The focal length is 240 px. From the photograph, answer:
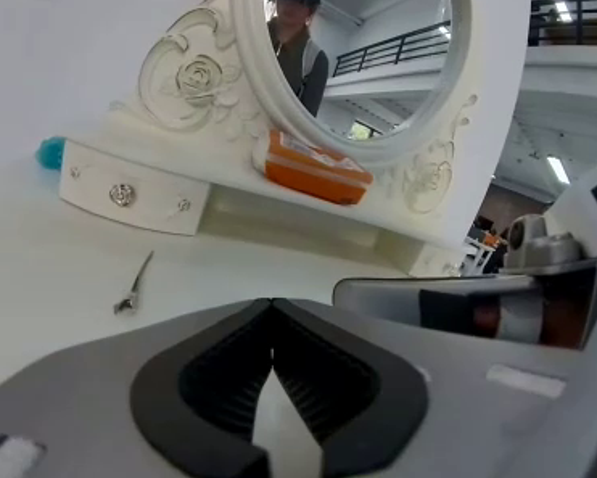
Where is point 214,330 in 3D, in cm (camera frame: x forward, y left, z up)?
(8.3, 2.9, -3.3)

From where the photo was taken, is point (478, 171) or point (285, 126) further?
point (478, 171)

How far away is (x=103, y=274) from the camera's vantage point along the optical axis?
0.547 feet

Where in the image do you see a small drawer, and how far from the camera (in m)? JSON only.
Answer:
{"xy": [131, 197], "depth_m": 0.216}

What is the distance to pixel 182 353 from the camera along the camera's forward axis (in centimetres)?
6.8

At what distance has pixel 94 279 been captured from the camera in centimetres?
15.8

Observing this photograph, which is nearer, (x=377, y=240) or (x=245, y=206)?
(x=245, y=206)

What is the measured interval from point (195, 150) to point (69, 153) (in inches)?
6.87

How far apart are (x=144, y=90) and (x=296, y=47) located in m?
0.25

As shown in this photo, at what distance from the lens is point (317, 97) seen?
36.4 centimetres

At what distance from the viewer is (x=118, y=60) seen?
0.729 ft

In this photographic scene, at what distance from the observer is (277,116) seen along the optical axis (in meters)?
0.33

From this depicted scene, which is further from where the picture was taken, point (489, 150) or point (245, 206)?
point (489, 150)

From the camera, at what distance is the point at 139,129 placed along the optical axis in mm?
275

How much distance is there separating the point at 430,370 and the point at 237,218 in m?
0.36

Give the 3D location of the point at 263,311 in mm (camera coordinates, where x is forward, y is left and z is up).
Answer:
(102, 14, -31)

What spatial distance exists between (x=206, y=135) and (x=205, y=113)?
34mm

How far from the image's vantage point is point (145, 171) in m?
0.21
